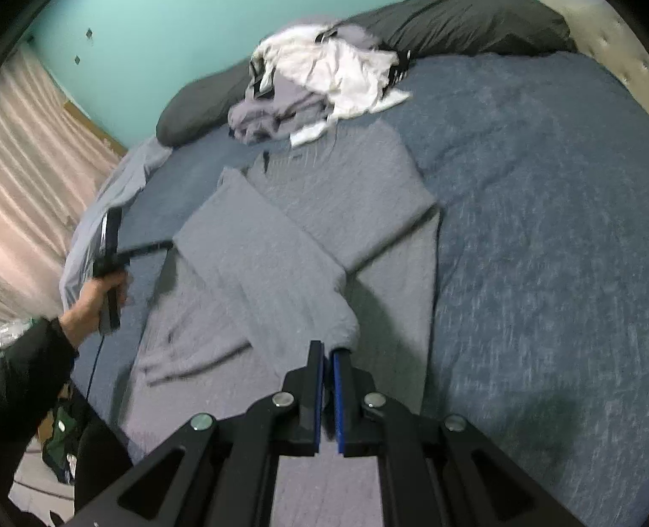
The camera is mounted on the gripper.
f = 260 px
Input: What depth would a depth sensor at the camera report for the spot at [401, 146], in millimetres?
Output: 337mm
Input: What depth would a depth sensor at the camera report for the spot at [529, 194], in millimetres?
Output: 247mm
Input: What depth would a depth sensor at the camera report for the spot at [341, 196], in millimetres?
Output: 354mm
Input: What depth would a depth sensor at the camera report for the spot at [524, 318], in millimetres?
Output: 184mm
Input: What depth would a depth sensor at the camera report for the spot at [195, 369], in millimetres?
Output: 301mm
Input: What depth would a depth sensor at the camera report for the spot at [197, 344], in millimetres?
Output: 325mm
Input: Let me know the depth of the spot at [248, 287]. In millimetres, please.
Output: 321mm
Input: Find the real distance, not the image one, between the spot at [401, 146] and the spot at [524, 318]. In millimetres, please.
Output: 275mm
